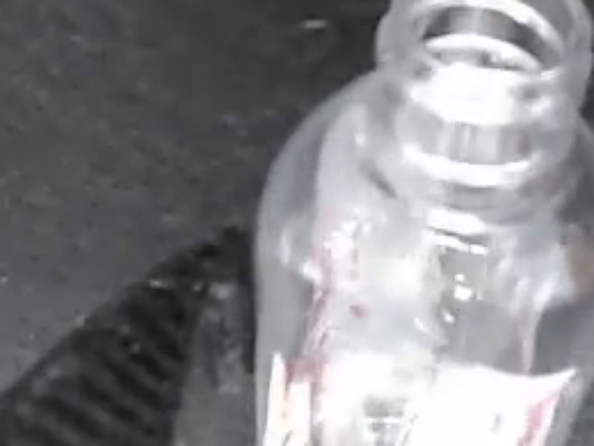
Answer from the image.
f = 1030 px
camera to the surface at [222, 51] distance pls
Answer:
From where the picture was taken, the surface at [222, 51] is about 0.125 metres away.
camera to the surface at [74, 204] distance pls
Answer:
From where the picture was taken, the surface at [74, 204] is about 0.155 metres away.
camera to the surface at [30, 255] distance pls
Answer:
From where the picture was taken, the surface at [30, 255] is about 0.168 metres away.
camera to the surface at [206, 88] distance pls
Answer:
From where the picture was taken, the surface at [206, 88] is about 0.131 metres away.
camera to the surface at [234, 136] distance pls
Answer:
From where the picture was taken, the surface at [234, 136] is about 0.137 metres away.
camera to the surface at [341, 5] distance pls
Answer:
From where the picture was taken, the surface at [341, 5] is about 0.116 metres away.
